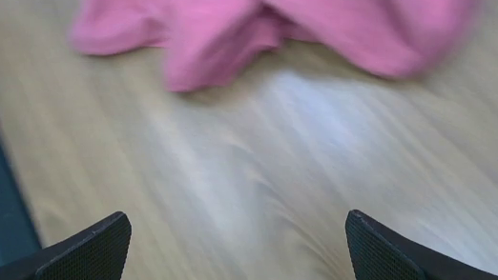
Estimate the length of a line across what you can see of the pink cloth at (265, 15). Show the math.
Actual size ≈ 30.2 cm
Edge pixels: (78, 15), (470, 15)
Size in pixels = 470 − 78 = 392 px
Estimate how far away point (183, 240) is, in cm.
28.3
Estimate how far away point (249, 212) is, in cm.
27.1
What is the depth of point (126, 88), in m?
0.322
